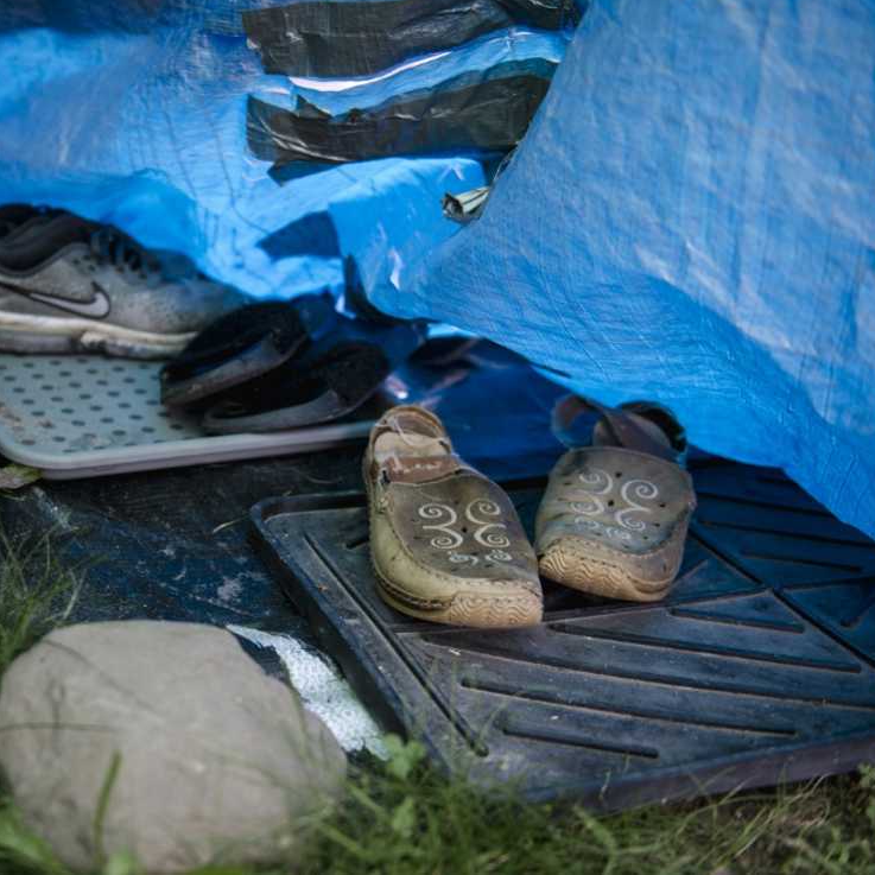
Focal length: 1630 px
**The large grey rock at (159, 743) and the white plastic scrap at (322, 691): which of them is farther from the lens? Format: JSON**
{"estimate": "white plastic scrap"}

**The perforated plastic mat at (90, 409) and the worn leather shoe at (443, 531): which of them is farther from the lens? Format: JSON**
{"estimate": "perforated plastic mat"}

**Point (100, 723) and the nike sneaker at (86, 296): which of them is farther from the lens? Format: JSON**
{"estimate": "nike sneaker at (86, 296)"}

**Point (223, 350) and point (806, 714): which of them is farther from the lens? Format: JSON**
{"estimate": "point (223, 350)"}

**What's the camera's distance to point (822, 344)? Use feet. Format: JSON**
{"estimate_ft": 4}

